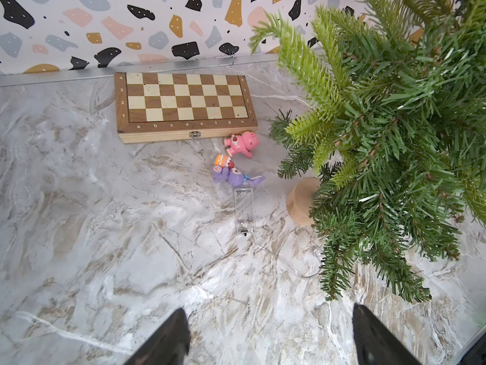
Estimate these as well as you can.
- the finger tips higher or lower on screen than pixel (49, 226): Lower
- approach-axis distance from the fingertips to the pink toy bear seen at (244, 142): 0.35 m
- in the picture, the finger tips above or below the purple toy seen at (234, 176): Below
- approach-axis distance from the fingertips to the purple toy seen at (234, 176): 0.29 m
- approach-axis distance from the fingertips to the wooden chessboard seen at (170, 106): 0.35 m
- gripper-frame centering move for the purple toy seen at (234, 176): 0.07 m to the left, 0.06 m down
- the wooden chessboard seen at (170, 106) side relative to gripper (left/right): Left
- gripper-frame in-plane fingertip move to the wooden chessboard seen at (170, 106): 0.18 m to the left, 0.04 m up
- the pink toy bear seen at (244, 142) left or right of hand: Left
